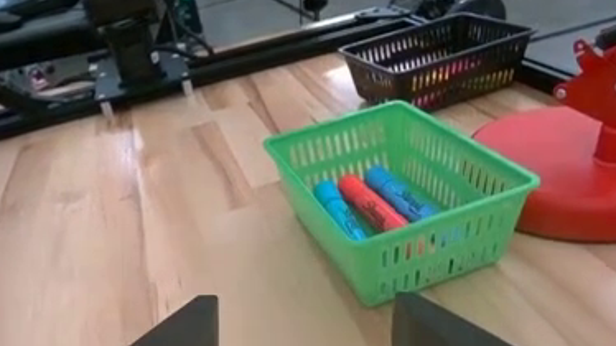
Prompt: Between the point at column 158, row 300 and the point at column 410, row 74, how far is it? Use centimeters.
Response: 30.3

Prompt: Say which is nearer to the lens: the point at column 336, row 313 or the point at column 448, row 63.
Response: point at column 336, row 313

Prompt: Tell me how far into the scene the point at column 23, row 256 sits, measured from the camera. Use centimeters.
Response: 40.6

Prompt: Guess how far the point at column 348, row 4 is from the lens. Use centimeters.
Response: 511.0

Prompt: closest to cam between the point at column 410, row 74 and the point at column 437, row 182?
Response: point at column 437, row 182

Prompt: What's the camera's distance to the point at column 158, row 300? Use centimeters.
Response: 33.5

